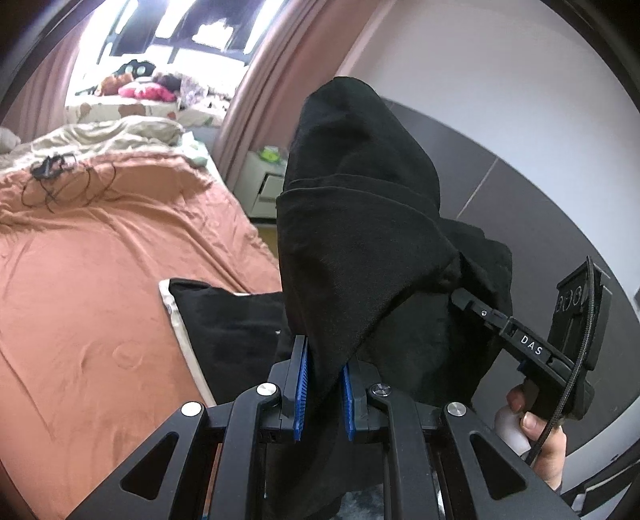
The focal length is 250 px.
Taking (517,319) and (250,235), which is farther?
(517,319)

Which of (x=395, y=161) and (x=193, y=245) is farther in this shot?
(x=193, y=245)

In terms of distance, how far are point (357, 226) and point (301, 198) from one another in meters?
0.034

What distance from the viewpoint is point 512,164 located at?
80.6 centimetres

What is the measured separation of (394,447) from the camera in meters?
0.050

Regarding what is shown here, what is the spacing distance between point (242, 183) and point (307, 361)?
167.9 cm

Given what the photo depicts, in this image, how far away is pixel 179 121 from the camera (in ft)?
3.675

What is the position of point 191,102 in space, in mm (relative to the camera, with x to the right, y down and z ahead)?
(-830, -1125, 1105)

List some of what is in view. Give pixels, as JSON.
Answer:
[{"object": "folded black garment", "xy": [232, 320]}, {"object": "bed", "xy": [92, 256]}]

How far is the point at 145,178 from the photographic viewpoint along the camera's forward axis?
59.9cm

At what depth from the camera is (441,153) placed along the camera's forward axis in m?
1.050

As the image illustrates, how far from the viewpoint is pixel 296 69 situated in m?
1.167

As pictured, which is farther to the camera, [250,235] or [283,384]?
[250,235]

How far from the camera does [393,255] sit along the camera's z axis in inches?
4.03

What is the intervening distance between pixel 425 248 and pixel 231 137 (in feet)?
5.396

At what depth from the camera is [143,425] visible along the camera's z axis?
248 mm

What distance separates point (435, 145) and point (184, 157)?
3.950ft

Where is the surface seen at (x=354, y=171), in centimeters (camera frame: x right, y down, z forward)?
(1.9, -6.3, 13.4)
